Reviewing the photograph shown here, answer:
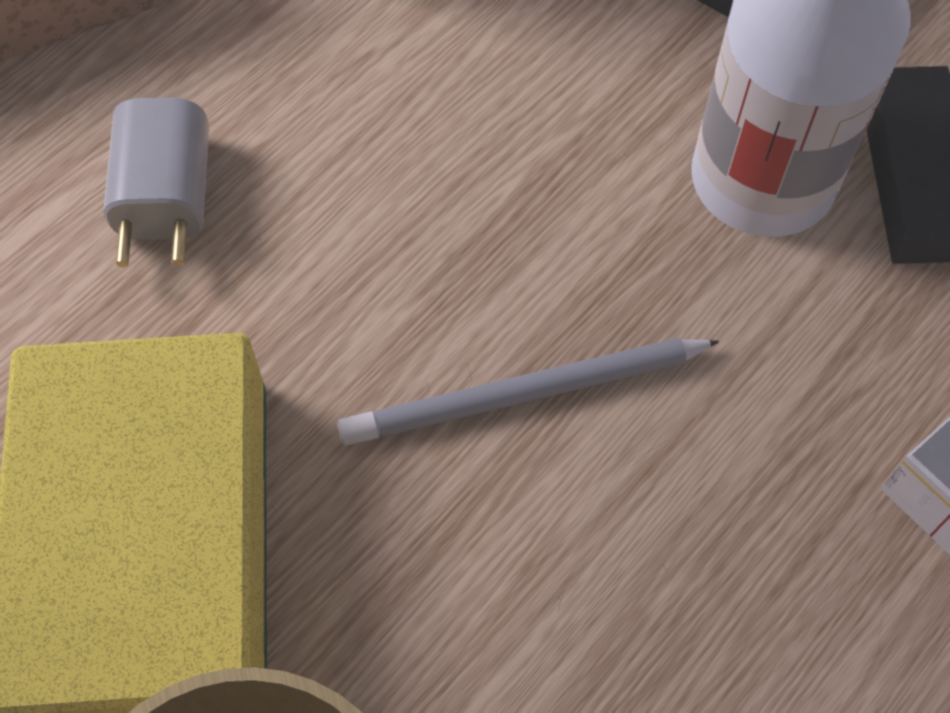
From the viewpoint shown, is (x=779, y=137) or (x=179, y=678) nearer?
(x=179, y=678)

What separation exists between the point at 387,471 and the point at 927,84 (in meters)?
0.242

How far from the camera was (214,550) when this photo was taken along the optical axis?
39.4 cm

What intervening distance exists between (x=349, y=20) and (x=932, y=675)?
0.318 meters

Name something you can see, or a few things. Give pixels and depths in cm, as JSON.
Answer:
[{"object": "pen", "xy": [519, 389], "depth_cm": 45.0}, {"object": "block", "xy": [913, 162], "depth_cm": 48.0}]

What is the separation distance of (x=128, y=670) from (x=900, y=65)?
0.356 meters

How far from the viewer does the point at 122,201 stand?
18.19 inches

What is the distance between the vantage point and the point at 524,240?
0.485 metres

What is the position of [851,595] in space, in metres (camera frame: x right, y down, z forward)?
(0.119, 0.076, 0.429)

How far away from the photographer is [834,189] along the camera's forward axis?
1.549 feet

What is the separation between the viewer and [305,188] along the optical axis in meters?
0.495

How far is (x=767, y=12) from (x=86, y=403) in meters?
0.237

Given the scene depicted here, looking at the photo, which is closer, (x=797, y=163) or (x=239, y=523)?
(x=239, y=523)

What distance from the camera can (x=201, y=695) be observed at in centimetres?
32.6

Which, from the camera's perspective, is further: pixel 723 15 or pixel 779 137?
pixel 723 15

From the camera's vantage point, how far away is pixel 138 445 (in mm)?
408

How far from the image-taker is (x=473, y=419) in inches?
17.91

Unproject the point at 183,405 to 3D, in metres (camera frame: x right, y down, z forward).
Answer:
(-0.089, 0.015, 0.414)
